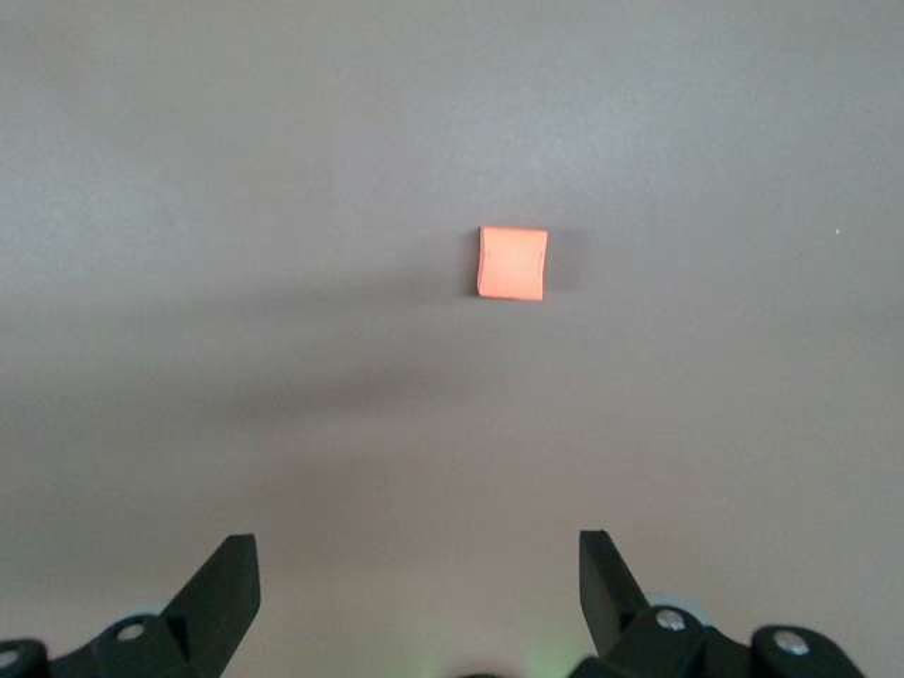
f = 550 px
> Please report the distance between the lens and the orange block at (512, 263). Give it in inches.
20.5 in or so.
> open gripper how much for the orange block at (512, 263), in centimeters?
6.3 cm, roughly.
